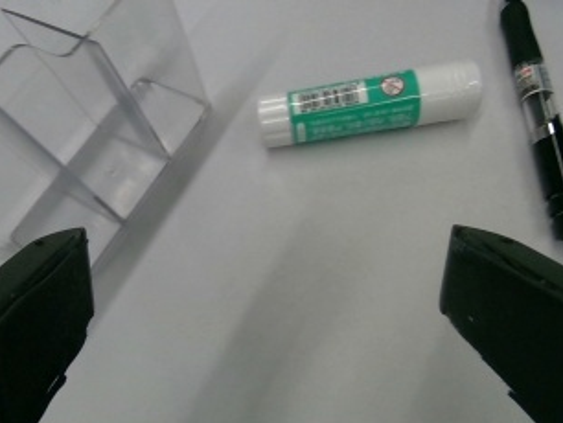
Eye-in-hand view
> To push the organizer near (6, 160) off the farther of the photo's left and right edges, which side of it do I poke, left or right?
left
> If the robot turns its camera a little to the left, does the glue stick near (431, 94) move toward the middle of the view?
no
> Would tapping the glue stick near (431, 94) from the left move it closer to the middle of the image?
no
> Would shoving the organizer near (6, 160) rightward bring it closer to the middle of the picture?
yes
